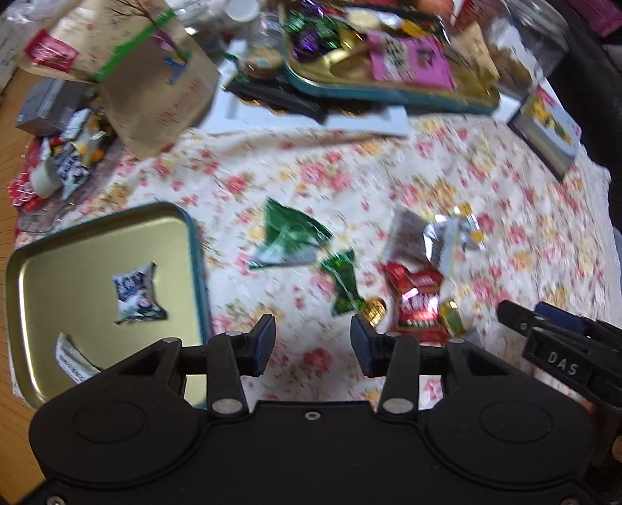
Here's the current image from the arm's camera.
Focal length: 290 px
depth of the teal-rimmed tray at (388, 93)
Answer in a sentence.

It's about 27.2 centimetres away.

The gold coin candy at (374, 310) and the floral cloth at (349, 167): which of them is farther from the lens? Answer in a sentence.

I'd go with the floral cloth.

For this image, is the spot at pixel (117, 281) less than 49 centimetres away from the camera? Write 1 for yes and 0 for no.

1

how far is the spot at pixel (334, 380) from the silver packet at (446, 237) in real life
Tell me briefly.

Looks like 16.0 centimetres.

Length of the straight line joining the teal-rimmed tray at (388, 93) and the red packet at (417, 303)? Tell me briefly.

approx 21.9 centimetres

